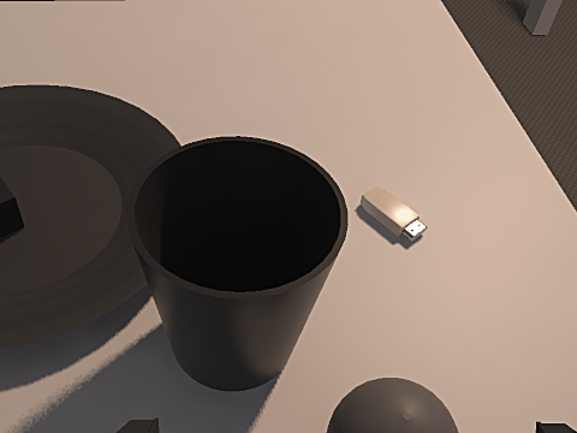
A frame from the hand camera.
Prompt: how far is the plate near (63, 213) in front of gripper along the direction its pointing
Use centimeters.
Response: 23.8 centimeters.

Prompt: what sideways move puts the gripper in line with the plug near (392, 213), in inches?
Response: 1.8 inches right.

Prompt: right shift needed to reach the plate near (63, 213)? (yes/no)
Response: No.

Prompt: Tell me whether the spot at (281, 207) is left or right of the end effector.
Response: Left.

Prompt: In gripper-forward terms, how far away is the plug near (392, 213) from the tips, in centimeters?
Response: 25.8 centimeters.

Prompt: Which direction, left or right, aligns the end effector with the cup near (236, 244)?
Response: Left.

